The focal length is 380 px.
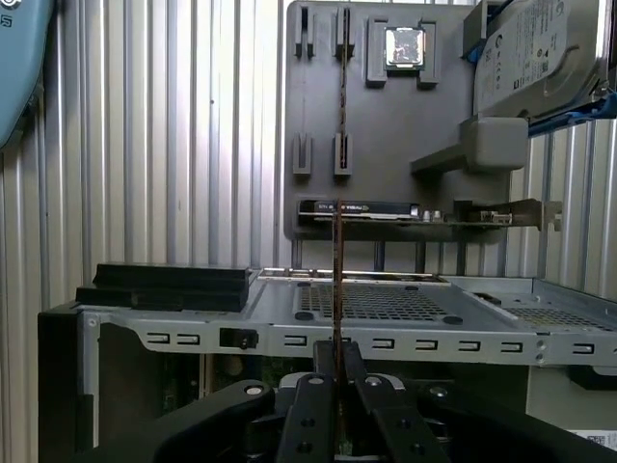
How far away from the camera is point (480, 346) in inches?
7.54

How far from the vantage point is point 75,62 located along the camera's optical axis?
0.34 m

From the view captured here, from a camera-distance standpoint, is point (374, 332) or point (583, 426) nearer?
point (374, 332)

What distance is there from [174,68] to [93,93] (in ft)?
0.25

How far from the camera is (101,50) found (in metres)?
0.34

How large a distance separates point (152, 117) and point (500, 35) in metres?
0.30

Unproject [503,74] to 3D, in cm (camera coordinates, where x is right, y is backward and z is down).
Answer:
(15.0, -29.1, -12.4)

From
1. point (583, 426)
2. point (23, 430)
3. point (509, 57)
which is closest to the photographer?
point (583, 426)

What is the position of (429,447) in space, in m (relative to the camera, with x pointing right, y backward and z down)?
(0.025, -0.080, 0.045)

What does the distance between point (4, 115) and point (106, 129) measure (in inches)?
2.93

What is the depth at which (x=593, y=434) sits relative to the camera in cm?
21.2

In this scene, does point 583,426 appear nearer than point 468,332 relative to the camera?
No

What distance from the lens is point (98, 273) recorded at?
0.724 feet

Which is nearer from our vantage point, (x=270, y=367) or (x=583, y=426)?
(x=583, y=426)

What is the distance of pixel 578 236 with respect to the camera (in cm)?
36.3

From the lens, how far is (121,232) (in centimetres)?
35.2

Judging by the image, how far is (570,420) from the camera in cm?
21.1

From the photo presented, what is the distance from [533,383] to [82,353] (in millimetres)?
243

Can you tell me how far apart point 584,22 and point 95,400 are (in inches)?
13.38

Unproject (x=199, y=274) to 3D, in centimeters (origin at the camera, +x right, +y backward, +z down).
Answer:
(-6.4, -22.2, 2.3)

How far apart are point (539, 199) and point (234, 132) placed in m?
0.29

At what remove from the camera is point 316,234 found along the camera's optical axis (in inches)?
13.84

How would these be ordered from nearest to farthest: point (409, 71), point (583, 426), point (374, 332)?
point (374, 332)
point (583, 426)
point (409, 71)
